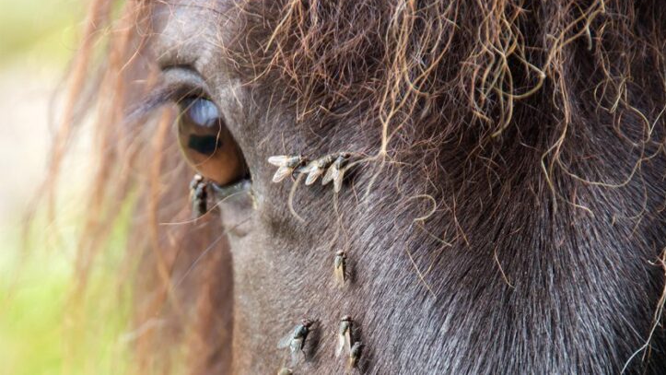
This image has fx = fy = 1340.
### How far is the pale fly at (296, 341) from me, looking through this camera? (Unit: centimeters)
31 cm

